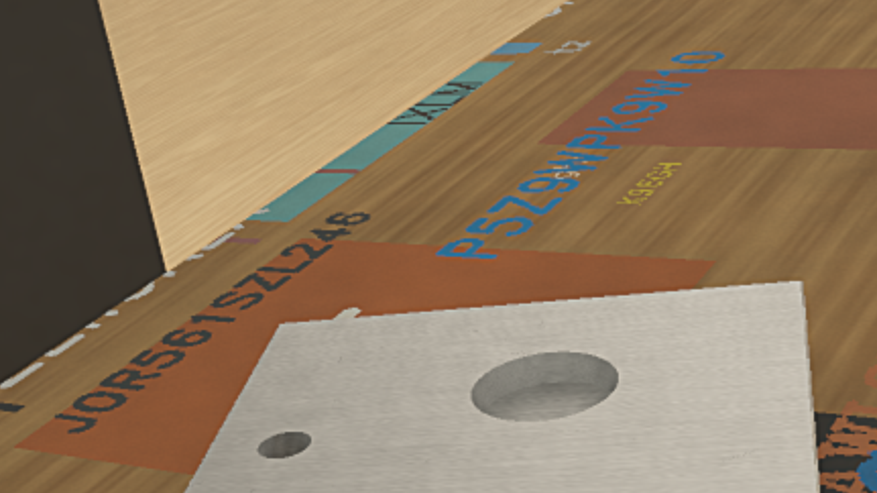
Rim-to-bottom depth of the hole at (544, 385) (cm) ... 0.6 cm
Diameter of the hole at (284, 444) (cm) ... 0.9 cm
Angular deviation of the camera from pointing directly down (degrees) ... 69 degrees
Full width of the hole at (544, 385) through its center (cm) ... 2.6 cm
